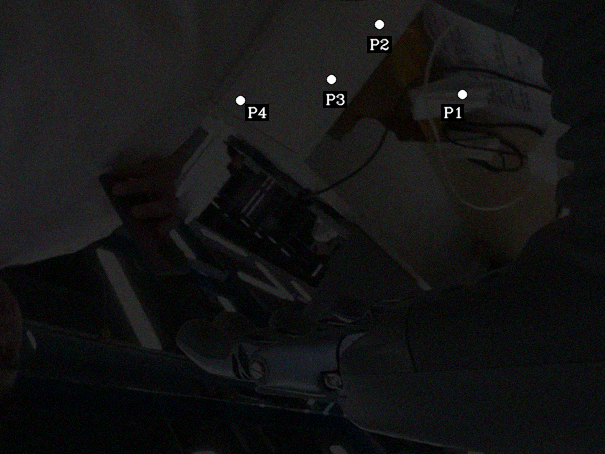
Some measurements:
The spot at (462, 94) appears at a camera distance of 494 millimetres.
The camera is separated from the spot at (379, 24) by 446 millimetres.
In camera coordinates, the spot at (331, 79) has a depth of 449 millimetres.
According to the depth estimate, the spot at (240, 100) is 508 millimetres from the camera.
